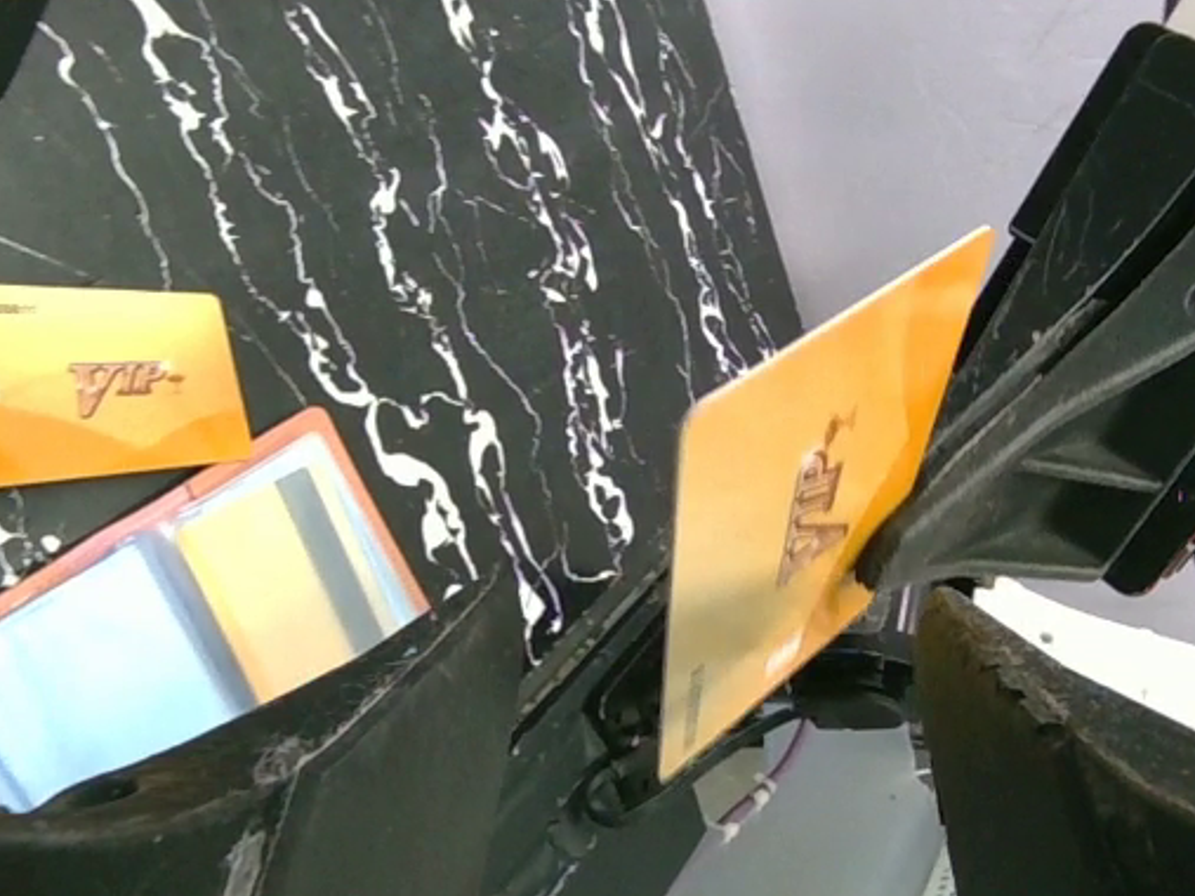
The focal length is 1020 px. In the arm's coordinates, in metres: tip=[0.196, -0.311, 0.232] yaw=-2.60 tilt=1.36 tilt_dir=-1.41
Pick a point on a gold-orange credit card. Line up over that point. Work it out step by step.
Gold-orange credit card: pixel (81, 378)
Where the gripper would land: (710, 605)
Offset right in the image ≈ 0.017 m (measured in the arm's xy plane; from this camera angle, the point appears left of the landing spot)
Offset up in the image ≈ 0.080 m
Image right, in the arm's axes = (cos(yaw), sin(yaw)) = (cos(-2.60), sin(-2.60)) = (-0.857, -0.516)
Image up, in the arm's axes = (-sin(yaw), cos(yaw)) = (0.516, -0.857)
Move = offset right · image right + offset up · image up = 0.017 · (-0.857, -0.516) + 0.080 · (0.516, -0.857) = (0.027, -0.077) m
Target = tip + move = (0.196, -0.311) + (0.027, -0.077) = (0.223, -0.388) m
Distance to move = √(0.027² + (-0.077)²) = 0.082 m
Lined up before the move (within 0.02 m)? 0.082 ≥ 0.02, so no
